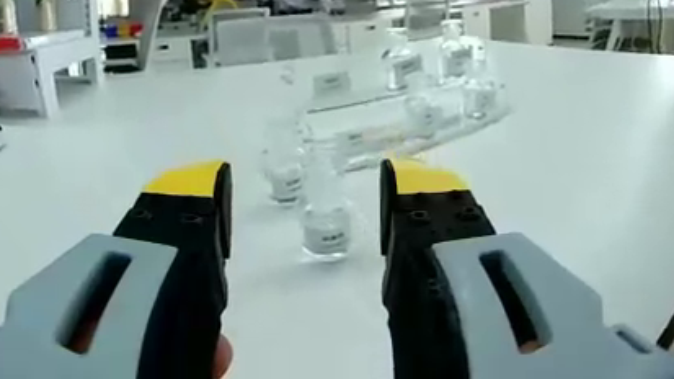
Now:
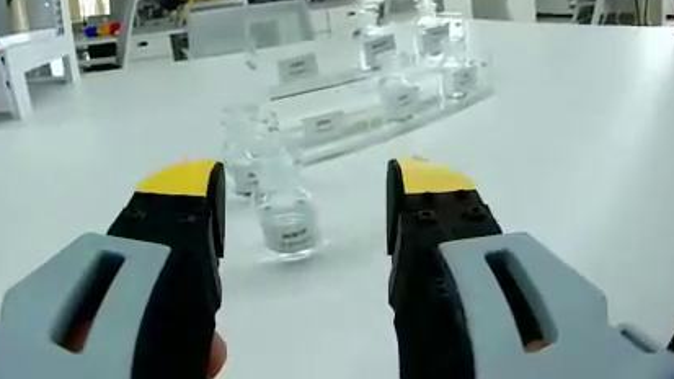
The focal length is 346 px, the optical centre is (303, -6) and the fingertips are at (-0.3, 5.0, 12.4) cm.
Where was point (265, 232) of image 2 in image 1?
[306, 235]
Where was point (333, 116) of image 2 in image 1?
[363, 131]
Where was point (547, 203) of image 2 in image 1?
[561, 221]
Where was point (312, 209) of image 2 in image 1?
[348, 215]
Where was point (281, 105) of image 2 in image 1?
[316, 118]
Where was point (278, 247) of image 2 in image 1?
[317, 249]
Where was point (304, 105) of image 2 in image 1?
[337, 119]
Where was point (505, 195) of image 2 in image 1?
[519, 209]
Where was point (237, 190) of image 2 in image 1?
[273, 196]
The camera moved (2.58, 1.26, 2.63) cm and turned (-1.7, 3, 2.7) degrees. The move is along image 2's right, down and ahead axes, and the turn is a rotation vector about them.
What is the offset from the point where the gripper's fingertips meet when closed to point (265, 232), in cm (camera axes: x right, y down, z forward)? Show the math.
Same point in image 1: (306, 235)
Lens distortion: too large to triangulate
Estimated depth ≈ 19.5 cm
Right of the camera ≈ -2.6 cm
Down from the camera ≈ 16.2 cm
Offset = (right, down, depth) - fingertips = (-2.6, 16.2, 19.5) - (-0.3, 5.0, 12.4) = (-2.3, 11.2, 7.1) cm
If I closed now, would that point be between the fingertips? no
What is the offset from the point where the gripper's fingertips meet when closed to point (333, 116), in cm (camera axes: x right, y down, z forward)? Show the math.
Same point in image 1: (363, 131)
Lens distortion: too large to triangulate
Estimated depth ≈ 37.2 cm
Right of the camera ≈ 3.4 cm
Down from the camera ≈ 13.7 cm
Offset = (right, down, depth) - fingertips = (3.4, 13.7, 37.2) - (-0.3, 5.0, 12.4) = (3.7, 8.7, 24.8) cm
If I closed now, would that point be between the fingertips? no
